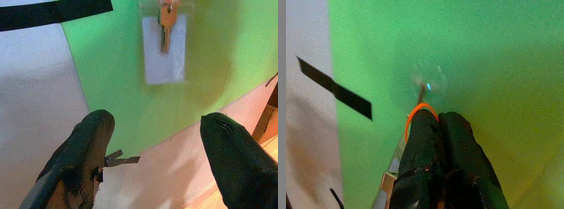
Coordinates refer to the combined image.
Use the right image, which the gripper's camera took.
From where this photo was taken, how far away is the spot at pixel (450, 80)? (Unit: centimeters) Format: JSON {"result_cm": 9.4}
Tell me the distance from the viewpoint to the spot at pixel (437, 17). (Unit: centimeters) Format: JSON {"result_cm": 8.5}
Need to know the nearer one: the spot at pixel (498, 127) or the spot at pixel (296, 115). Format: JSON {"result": "spot at pixel (498, 127)"}
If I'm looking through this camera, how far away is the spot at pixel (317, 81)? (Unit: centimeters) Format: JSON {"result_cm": 16.9}
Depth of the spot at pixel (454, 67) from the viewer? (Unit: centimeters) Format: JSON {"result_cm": 9.0}
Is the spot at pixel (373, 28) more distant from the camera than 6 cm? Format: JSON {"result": true}
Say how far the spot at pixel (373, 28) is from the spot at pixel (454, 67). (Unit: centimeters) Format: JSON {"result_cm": 5.8}
